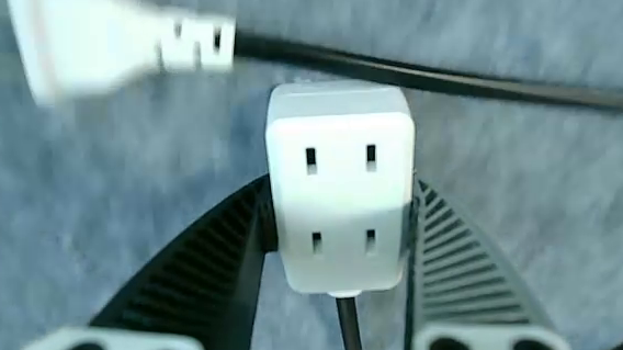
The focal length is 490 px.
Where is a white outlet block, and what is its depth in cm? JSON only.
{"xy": [340, 139], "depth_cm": 11.0}
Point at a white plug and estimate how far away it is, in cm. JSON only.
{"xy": [99, 42], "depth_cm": 11.3}
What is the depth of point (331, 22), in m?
0.120
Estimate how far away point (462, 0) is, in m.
0.119
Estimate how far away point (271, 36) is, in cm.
12.1
